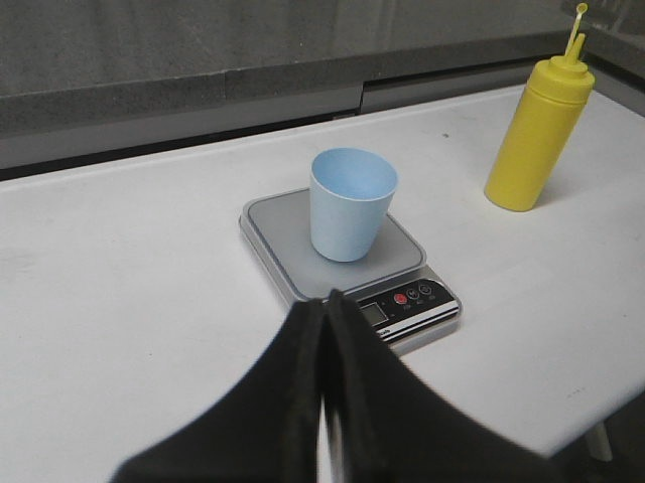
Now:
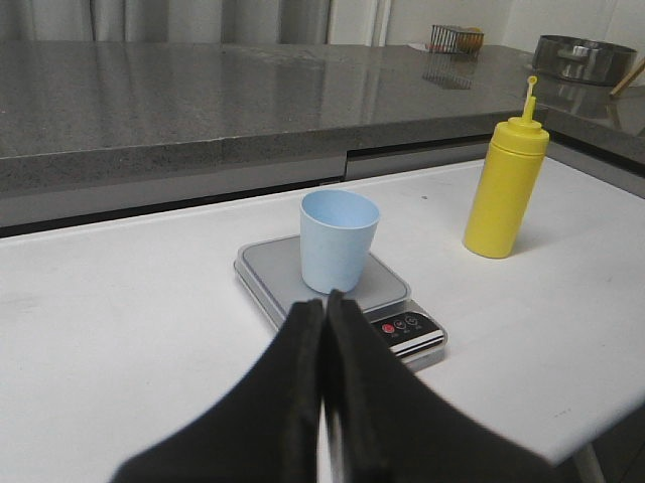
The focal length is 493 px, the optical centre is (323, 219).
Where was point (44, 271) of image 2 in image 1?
[40, 222]
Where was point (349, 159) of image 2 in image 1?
[365, 90]
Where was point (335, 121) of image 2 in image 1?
[351, 47]
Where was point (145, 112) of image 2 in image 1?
[140, 35]
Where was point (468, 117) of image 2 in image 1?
[500, 40]
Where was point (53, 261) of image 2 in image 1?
[49, 210]
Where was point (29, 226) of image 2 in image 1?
[21, 169]
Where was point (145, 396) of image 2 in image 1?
[148, 371]
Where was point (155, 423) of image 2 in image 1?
[158, 400]
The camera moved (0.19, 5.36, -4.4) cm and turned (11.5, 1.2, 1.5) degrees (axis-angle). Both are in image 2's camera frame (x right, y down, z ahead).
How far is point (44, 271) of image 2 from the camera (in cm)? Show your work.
Match in image 1: (40, 222)
Lens distortion: small
Corrected for the turn = (40, 222) rotated by (-11.5, -1.2, -1.5) degrees = (21, 331)
Disparity in y = 331 - 271 = 60 px
Pixels from centre = 331 - 219 = 112 px
Depth = (focal length * move down - pixels from centre * move ahead) / disparity = (493 * 5.36 - 112 * (-4.4)) / 60 = (2642.48 - (-492.8)) / 60 = 3135.28 / 60 = 52.3 cm
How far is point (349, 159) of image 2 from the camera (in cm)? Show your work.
Match in image 1: (365, 90)
Lens distortion: small
Corrected for the turn = (365, 90) rotated by (-11.5, -1.2, -1.5) degrees = (351, 191)
Disparity in y = 191 - 159 = 32 px
Pixels from centre = 191 - 219 = -28 px
Depth = (focal length * move down - pixels from centre * move ahead) / disparity = (493 * 5.36 - (-28) * (-4.4)) / 32 = (2642.48 - 123.2) / 32 = 2519.28 / 32 = 78.7 cm
